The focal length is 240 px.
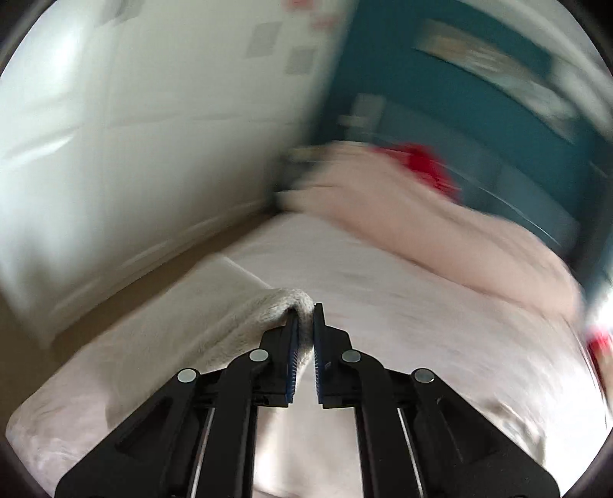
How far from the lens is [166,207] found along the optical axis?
90.3cm

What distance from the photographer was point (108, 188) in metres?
0.58

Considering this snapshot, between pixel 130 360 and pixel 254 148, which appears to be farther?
pixel 254 148

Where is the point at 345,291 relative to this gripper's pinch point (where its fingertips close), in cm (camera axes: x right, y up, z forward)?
(8.5, -5.3, 36.7)

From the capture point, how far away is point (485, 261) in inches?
26.99

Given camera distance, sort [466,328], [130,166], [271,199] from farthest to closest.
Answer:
1. [271,199]
2. [130,166]
3. [466,328]

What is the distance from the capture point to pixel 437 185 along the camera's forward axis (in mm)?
1023

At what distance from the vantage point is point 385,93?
128.6cm

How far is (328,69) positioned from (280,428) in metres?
1.90

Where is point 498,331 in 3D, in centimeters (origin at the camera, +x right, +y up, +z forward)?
(58.0, -24.5, 50.4)

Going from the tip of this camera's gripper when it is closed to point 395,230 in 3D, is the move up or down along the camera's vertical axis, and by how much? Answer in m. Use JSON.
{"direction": "up", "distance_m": 0.099}

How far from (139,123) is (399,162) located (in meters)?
1.12

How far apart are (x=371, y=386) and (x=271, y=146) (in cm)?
150.9

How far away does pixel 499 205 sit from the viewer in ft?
4.04

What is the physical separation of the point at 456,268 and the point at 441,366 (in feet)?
1.46

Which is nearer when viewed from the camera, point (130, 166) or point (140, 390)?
point (140, 390)

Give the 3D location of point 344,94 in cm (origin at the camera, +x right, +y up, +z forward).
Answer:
(27.4, 111.7, 141.1)

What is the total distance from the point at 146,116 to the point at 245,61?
530mm

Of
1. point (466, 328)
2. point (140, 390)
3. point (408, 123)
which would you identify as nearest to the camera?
point (140, 390)

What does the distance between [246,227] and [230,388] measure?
150.9cm

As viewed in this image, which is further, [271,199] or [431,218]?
[271,199]

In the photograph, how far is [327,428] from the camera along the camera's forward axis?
24.1cm

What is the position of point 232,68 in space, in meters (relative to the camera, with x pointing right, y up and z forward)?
(-0.320, 0.794, 0.768)

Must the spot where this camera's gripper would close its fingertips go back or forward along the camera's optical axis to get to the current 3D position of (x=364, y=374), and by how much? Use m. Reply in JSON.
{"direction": "back", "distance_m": 0.060}

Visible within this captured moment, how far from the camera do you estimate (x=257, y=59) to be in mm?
839

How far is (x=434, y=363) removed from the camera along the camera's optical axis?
0.38 meters

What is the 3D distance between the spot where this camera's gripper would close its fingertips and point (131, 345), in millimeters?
295
